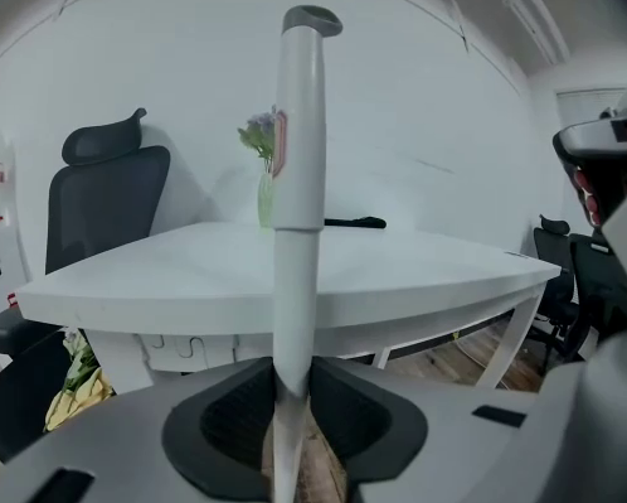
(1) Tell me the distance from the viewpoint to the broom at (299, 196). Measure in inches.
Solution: 3.4
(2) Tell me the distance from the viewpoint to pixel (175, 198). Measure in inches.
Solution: 21.4
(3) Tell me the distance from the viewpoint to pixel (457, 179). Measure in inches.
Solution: 34.7
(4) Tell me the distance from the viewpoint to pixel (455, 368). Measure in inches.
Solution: 37.0
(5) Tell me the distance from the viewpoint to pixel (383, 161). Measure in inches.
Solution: 29.0
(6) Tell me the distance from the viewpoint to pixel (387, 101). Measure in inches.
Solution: 26.9
